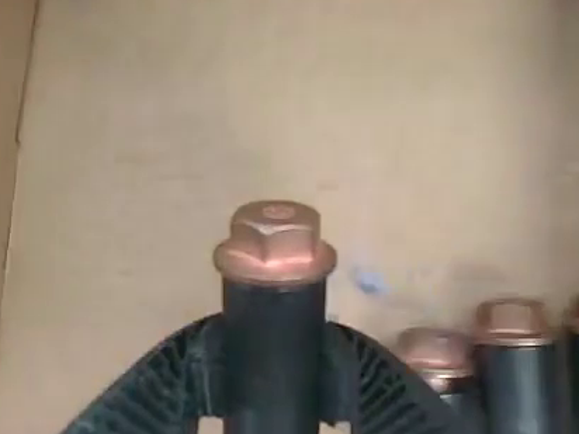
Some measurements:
From the camera, how far is the sleeved bolt seen at (273, 278)? [meters] Tell me briefly. -> 0.107 m from the camera.
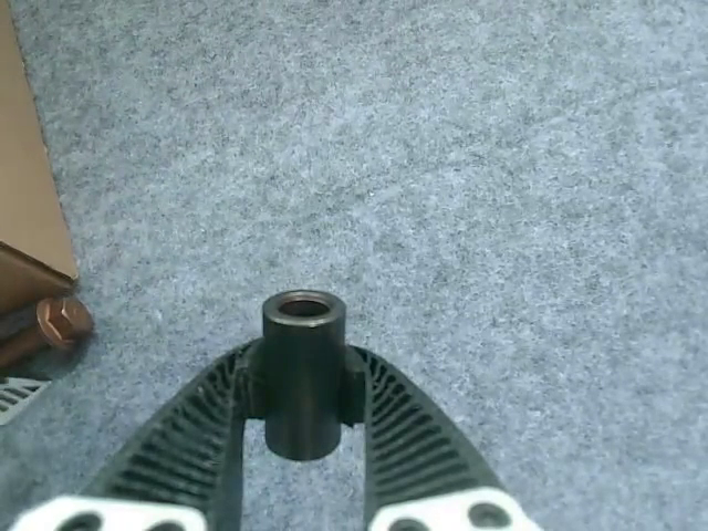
From the camera, how far is the sleeve seen at (301, 382)? [meters] Tell me briefly. -> 0.110 m from the camera.
